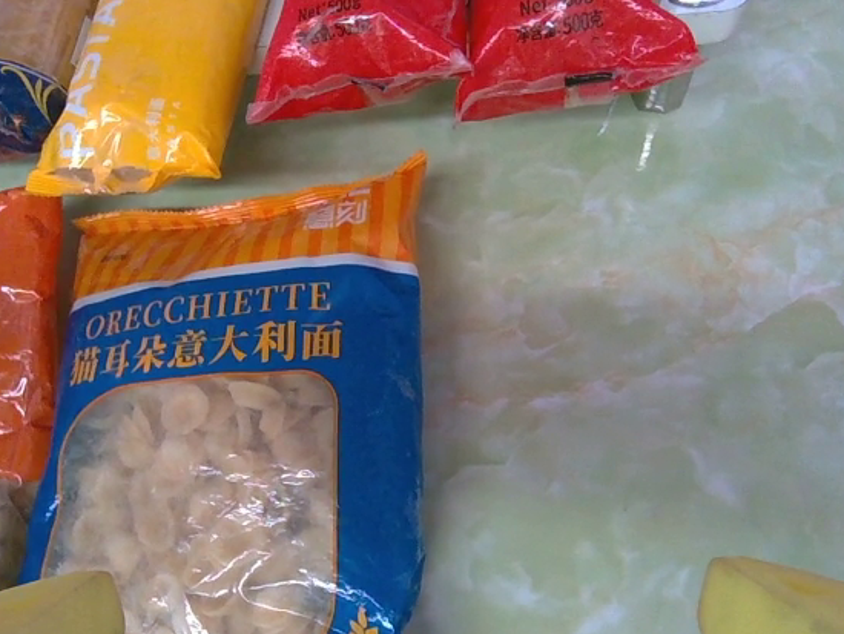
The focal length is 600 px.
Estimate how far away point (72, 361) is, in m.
0.263
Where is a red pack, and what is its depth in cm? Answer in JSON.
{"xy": [355, 51], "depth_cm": 21.3}
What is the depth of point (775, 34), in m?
0.305
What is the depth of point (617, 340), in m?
0.264
